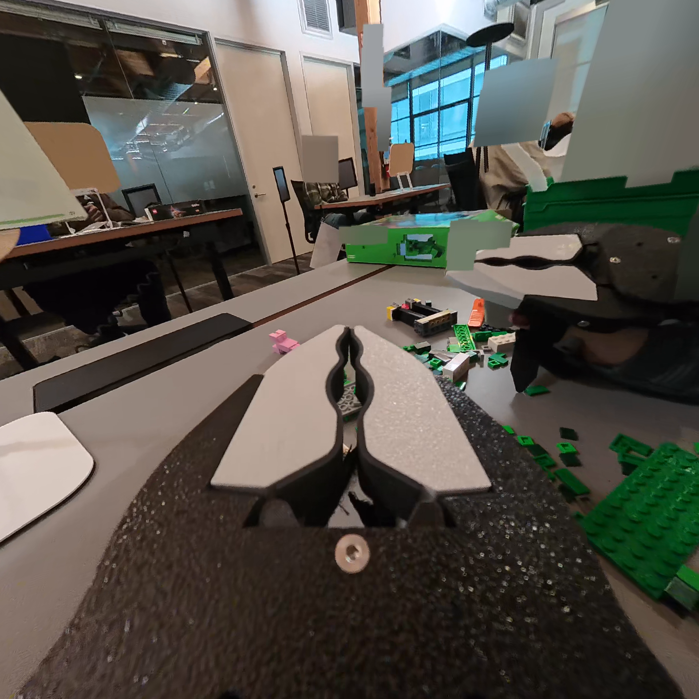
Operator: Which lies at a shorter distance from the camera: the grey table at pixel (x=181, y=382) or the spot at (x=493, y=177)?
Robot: Between the grey table at pixel (x=181, y=382) and the spot at (x=493, y=177), the lens is nearest to the grey table at pixel (x=181, y=382).
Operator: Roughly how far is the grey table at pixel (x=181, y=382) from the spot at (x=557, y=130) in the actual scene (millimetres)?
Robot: The distance from the grey table at pixel (x=181, y=382) to the spot at (x=557, y=130) is 3823 mm.
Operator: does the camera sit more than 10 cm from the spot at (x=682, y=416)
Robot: Yes.
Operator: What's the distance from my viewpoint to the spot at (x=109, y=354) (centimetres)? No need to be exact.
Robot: The estimated depth of the spot at (x=109, y=354) from the camera is 42 cm.
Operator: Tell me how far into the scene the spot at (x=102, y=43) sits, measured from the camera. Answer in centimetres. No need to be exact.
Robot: Looking through the camera, the spot at (x=102, y=43) is about 260 cm away.
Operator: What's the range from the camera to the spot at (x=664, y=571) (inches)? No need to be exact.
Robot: Relative to the camera, the spot at (x=664, y=571) sits at a depth of 5 in.
